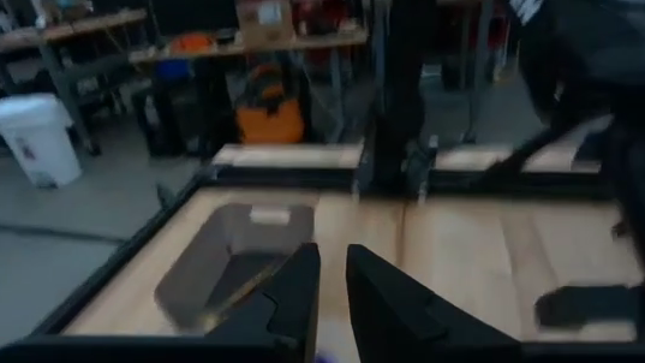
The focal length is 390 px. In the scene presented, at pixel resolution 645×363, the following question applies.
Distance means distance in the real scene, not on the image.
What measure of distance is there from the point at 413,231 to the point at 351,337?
0.212 meters

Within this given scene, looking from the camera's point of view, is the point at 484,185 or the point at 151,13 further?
the point at 151,13

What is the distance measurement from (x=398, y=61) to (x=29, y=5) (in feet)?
16.455

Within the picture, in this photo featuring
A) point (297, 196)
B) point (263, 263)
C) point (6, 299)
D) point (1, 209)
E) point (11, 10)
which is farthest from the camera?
point (11, 10)

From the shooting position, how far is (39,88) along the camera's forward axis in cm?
331.0

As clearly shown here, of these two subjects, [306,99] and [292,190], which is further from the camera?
[306,99]

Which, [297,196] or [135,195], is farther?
[135,195]

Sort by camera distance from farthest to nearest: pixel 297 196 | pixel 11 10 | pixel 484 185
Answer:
1. pixel 11 10
2. pixel 297 196
3. pixel 484 185

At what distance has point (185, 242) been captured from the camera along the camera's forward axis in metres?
0.607

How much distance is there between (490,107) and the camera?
11.211ft

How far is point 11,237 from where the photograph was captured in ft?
7.648

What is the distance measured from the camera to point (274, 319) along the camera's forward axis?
6.3 centimetres

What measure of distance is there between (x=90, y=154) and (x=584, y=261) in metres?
3.851

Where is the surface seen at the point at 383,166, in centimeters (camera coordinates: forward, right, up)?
(64.7, 10.0, 2.4)

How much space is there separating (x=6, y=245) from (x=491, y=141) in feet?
10.749

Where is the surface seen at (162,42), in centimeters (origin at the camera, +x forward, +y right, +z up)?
(322.6, -133.9, 116.0)

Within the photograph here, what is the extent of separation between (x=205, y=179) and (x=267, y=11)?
88.98 inches

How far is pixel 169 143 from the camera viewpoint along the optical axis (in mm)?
3131

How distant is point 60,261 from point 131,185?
34.29 inches

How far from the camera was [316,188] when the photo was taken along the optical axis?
2.320 feet

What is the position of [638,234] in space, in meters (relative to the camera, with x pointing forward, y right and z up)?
(0.244, 0.193, -0.033)

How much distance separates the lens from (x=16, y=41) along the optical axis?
3.073 metres

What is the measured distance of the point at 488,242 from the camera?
1.767 feet
